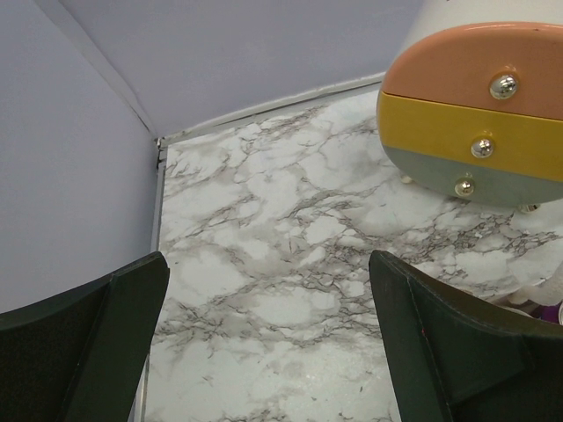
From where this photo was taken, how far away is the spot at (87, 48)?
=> 20.8 inches
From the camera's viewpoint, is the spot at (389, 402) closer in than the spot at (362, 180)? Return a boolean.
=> True
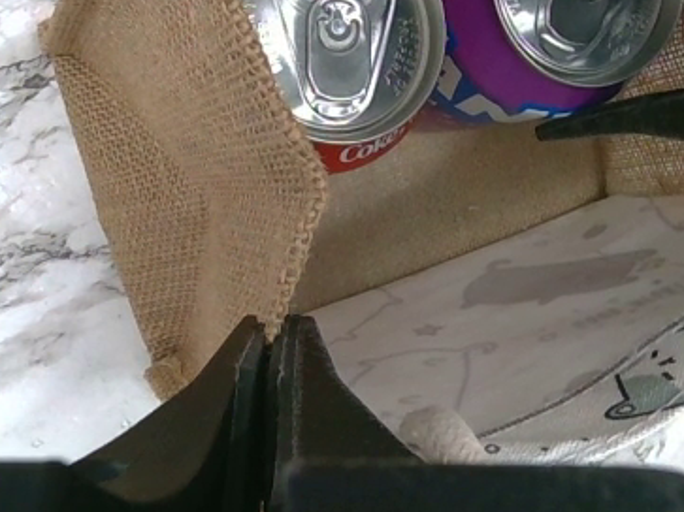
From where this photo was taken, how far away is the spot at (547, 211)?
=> 12.6 inches
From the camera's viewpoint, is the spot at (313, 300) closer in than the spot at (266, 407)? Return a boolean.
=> False
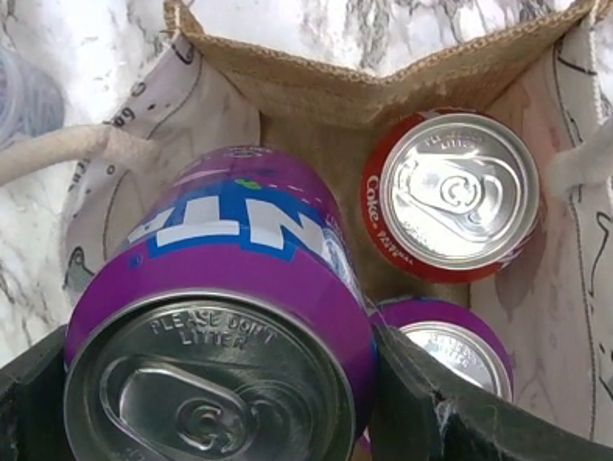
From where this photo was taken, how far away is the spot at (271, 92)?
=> 9.0 inches
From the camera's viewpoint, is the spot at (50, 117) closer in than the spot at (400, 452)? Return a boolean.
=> False
